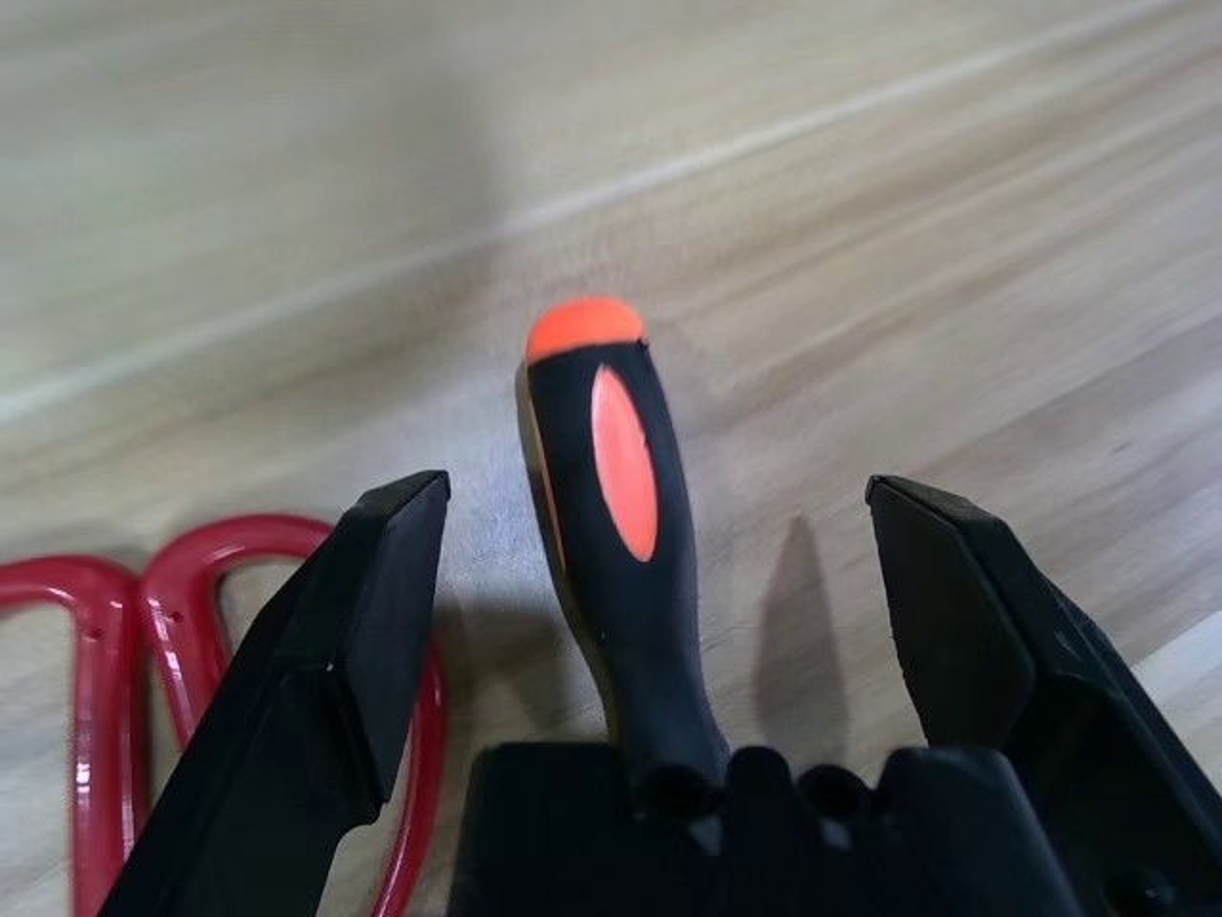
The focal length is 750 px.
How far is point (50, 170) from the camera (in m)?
0.138
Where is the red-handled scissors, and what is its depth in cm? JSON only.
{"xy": [167, 602], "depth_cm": 12.2}
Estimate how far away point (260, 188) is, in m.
0.143
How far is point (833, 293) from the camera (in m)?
0.158
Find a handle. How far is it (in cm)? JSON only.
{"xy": [608, 449], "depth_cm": 12.0}
